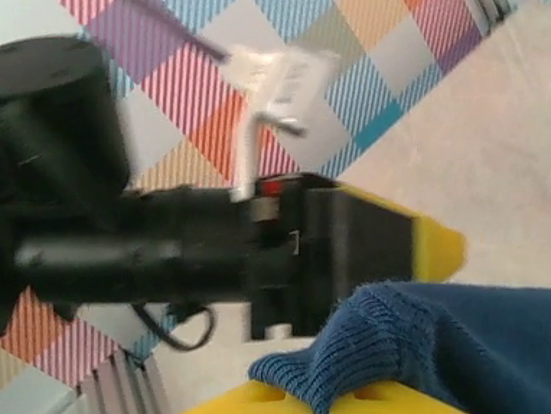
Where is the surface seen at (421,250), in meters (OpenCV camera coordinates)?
(0.061, 0.018, 0.232)

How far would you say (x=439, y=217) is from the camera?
0.60 metres

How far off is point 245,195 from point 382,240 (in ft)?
0.21

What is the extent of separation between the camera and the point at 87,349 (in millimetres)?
779

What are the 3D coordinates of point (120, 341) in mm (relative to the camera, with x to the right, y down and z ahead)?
(-210, 182, 794)

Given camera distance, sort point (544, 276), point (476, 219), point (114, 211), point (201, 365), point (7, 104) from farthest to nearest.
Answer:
point (201, 365) → point (476, 219) → point (544, 276) → point (114, 211) → point (7, 104)

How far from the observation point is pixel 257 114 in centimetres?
24.7

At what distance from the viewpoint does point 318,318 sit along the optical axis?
24.0cm

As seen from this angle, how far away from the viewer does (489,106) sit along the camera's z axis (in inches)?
26.06

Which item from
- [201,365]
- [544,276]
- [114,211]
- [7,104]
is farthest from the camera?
[201,365]

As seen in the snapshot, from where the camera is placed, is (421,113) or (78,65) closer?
(78,65)

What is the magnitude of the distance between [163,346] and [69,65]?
56.9cm

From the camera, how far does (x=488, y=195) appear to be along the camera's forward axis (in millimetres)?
575

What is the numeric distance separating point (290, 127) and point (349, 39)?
1.798 feet

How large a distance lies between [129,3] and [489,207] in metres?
0.45

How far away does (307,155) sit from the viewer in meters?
0.80

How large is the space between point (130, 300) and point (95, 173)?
0.07 m

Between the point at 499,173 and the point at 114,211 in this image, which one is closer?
the point at 114,211

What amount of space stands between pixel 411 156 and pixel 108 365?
1.585ft

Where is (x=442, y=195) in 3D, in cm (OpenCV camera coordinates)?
(18.6, -1.3, 62.2)

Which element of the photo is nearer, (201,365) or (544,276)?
(544,276)

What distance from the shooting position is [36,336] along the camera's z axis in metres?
0.74

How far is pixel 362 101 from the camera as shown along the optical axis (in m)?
0.80
